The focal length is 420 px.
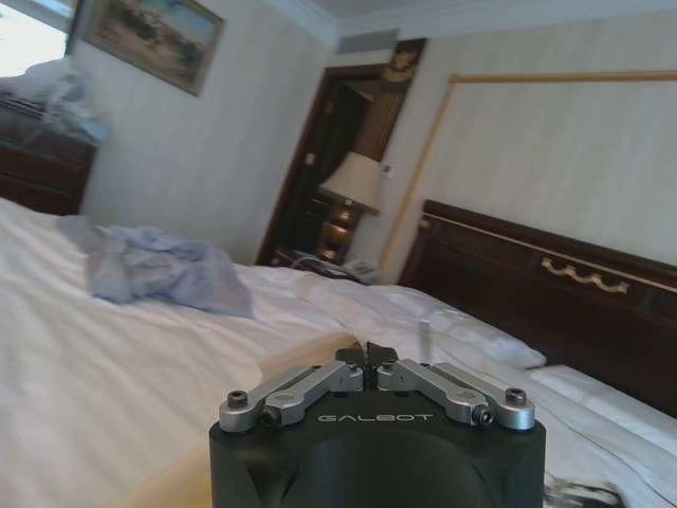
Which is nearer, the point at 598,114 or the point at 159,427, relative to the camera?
the point at 159,427

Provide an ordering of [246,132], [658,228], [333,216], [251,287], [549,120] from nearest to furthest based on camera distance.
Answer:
[251,287] → [658,228] → [549,120] → [333,216] → [246,132]

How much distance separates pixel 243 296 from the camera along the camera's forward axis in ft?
3.719

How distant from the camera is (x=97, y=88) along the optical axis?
111.13 inches

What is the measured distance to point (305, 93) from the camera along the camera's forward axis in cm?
374.5

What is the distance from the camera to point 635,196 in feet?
5.822

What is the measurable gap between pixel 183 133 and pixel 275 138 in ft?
2.639

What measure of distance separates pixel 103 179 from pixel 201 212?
0.773 meters

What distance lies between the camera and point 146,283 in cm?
88.6

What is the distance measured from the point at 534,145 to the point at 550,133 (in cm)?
8.9

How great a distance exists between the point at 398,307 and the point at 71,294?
121.5 cm

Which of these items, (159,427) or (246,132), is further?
(246,132)

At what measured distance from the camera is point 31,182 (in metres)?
2.377

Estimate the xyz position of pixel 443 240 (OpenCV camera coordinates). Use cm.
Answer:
(58.6, -10.9, 238.5)

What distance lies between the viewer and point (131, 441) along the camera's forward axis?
1.537 ft

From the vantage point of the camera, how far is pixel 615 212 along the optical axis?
5.957ft

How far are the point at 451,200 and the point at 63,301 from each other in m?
2.106

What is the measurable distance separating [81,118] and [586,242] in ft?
9.083

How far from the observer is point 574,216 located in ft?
6.353

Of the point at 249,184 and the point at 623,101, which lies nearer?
the point at 623,101

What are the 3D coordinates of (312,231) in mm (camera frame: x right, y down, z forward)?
(-262, -263, 3849)

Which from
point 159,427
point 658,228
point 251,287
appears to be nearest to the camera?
point 159,427

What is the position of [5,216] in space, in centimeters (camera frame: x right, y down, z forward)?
(-87.6, -11.4, 107.9)
